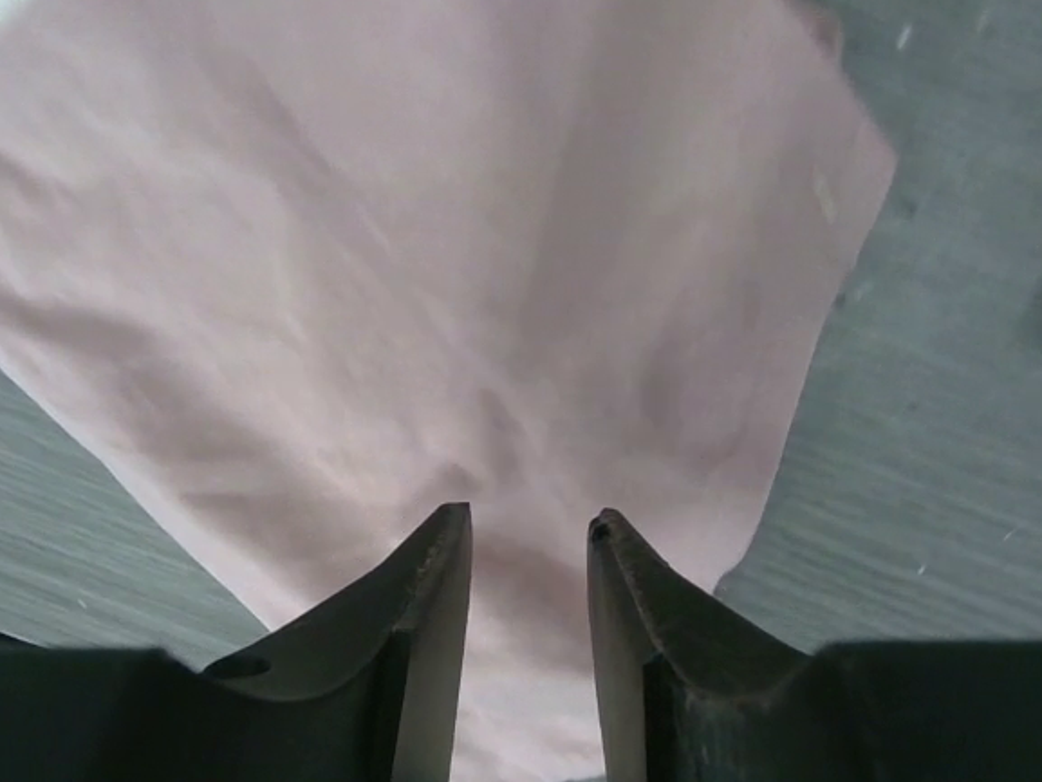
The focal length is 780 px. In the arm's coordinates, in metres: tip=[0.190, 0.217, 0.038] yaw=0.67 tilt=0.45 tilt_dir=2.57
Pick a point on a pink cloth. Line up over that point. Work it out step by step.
Pink cloth: at (392, 246)
Going straight down, the gripper lands at: (544, 453)
Error right in the picture ≈ -0.030 m
Error up in the picture ≈ 0.046 m
Picture right, in the arm's axes = (cos(yaw), sin(yaw)) = (cos(0.67), sin(0.67)) = (0.784, 0.621)
Picture up, in the arm's axes = (-sin(yaw), cos(yaw)) = (-0.621, 0.784)
Move = error right · picture right + error up · picture up = -0.030 · (0.784, 0.621) + 0.046 · (-0.621, 0.784) = (-0.052, 0.017) m
Target = tip + move = (0.190, 0.217) + (-0.052, 0.017) = (0.138, 0.234) m
Distance to move = √((-0.052)² + 0.017²) = 0.055 m
Lined up to begin with (within 0.02 m)? 0.055 ≥ 0.02, so no
